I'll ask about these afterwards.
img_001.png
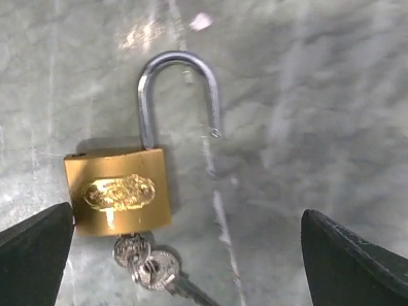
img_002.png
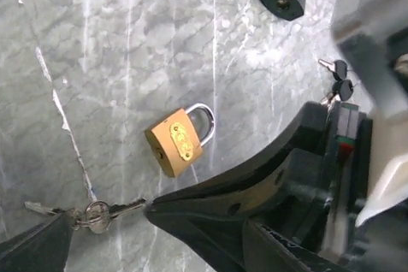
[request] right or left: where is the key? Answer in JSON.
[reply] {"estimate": "right"}
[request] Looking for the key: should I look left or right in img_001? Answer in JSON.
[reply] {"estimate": "left"}
